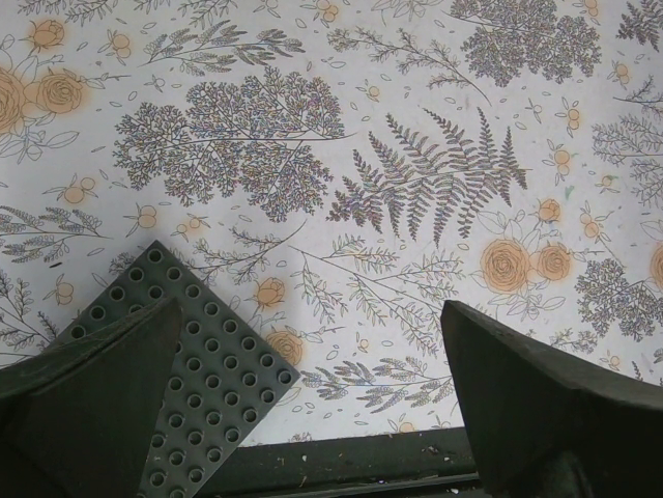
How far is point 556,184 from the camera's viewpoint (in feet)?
1.142

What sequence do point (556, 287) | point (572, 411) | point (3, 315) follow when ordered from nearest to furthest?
point (572, 411), point (3, 315), point (556, 287)

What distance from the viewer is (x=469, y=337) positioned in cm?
12.4

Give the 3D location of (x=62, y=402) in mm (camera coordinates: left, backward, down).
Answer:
(48, -77, 28)

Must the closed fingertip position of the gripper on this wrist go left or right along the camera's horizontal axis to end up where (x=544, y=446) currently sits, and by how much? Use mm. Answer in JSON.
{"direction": "right", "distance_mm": 48}

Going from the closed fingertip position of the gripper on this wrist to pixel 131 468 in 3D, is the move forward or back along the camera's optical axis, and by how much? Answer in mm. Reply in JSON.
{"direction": "back", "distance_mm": 42}

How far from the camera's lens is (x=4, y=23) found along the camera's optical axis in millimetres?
277

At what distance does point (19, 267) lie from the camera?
26.8cm

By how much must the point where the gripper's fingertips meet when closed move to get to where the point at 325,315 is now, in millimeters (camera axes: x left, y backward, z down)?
(-3, -155, 25)

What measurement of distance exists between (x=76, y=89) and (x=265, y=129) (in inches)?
4.91

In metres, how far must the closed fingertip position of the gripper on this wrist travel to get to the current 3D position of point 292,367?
0.152

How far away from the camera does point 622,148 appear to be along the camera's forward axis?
14.27 inches

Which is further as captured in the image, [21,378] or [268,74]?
[268,74]

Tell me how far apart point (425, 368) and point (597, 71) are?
27.5 cm

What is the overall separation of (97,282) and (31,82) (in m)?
0.135

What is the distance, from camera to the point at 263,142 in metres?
0.305

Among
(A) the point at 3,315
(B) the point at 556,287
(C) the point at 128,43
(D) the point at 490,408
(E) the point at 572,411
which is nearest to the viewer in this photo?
(E) the point at 572,411

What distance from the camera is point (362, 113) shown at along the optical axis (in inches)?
12.61

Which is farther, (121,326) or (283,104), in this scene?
(283,104)

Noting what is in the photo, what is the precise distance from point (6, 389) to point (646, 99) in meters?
0.457

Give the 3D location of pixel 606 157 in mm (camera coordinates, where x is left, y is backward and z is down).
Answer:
(-218, -359, -73)

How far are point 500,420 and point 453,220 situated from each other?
0.238 m

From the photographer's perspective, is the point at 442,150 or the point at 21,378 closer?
the point at 21,378

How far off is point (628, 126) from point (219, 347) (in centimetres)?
36.0

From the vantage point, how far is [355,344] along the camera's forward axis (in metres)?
0.307

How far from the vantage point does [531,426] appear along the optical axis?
89 mm

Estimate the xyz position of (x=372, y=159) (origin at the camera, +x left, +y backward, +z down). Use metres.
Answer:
(-0.029, -0.319, -0.064)
